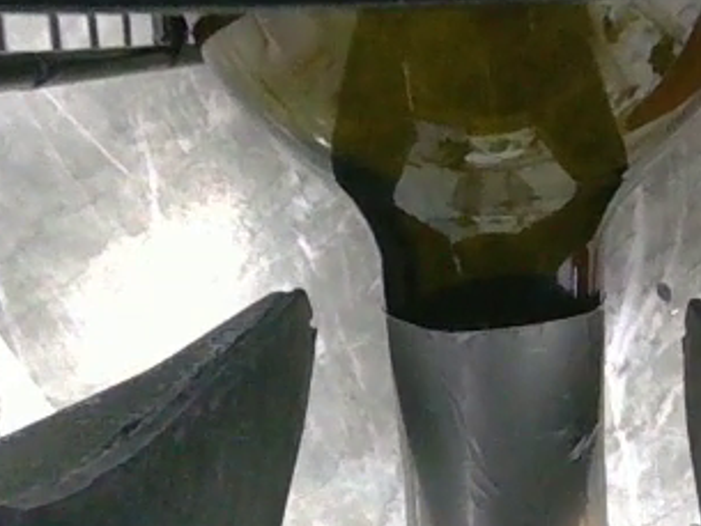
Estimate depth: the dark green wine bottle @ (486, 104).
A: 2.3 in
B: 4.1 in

B

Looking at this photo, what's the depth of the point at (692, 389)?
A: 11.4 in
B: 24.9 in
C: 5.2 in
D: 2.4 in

C

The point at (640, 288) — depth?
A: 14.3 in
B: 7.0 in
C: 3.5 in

B

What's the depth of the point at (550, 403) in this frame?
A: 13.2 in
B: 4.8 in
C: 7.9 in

B

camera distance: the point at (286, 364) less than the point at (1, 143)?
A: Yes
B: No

A

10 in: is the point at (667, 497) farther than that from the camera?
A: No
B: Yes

A

